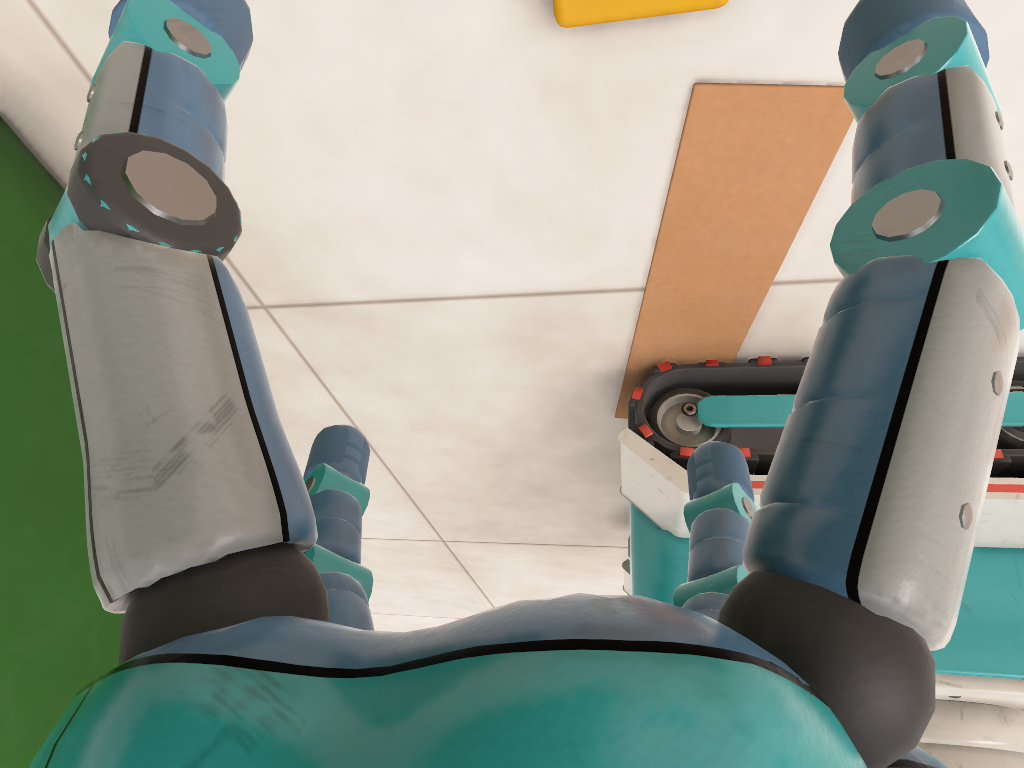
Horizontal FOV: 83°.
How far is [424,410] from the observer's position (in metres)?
0.626

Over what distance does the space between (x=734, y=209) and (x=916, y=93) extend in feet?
1.083

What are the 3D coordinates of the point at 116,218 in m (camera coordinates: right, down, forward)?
(-0.036, -0.015, 0.053)

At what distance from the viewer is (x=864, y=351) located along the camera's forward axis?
0.170 feet

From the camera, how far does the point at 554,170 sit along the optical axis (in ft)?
1.190

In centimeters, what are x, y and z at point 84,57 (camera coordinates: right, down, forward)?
(-24.3, -18.6, 32.9)

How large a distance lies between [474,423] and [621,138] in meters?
0.369

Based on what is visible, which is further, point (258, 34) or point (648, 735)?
point (258, 34)

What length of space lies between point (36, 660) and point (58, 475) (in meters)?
0.119

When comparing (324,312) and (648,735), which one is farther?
(324,312)

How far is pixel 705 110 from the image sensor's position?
0.319 metres

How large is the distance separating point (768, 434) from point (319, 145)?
1.637 ft

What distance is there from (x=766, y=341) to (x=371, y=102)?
1.151 ft

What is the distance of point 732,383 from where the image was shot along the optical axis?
51.6cm

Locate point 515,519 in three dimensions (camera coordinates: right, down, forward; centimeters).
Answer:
(0.5, 20.4, 87.3)

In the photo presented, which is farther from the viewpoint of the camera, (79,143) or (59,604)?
(59,604)

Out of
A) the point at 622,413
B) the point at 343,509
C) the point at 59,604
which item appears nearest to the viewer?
the point at 343,509

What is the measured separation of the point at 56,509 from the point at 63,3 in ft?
1.015

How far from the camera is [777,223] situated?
377mm

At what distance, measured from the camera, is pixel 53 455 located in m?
0.394

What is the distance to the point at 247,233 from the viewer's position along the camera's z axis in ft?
1.415

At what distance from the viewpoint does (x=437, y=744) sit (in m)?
0.030

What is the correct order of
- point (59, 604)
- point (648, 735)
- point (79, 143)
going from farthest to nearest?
1. point (59, 604)
2. point (79, 143)
3. point (648, 735)
